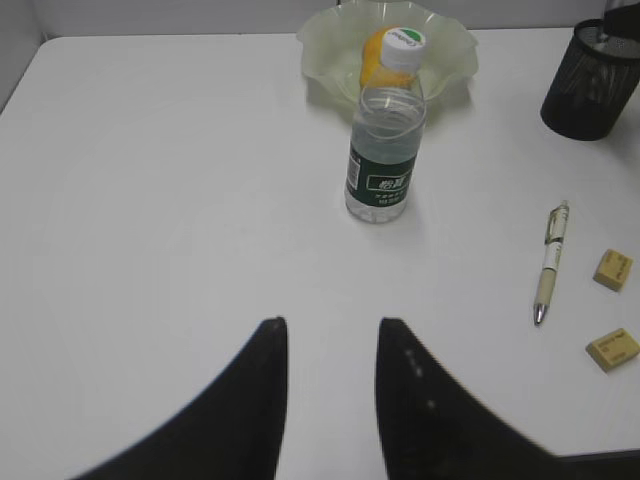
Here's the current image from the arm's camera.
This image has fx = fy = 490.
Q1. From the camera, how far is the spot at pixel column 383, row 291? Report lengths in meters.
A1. 0.403 meters

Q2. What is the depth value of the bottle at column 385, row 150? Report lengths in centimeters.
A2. 38.9 centimeters

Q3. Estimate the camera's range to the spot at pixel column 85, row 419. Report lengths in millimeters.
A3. 330 millimeters

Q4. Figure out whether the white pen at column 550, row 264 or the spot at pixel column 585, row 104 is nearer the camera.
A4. the white pen at column 550, row 264

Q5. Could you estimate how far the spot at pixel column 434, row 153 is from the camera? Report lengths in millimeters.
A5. 522 millimeters

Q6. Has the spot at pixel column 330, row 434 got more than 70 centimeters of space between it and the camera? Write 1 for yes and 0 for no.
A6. 0

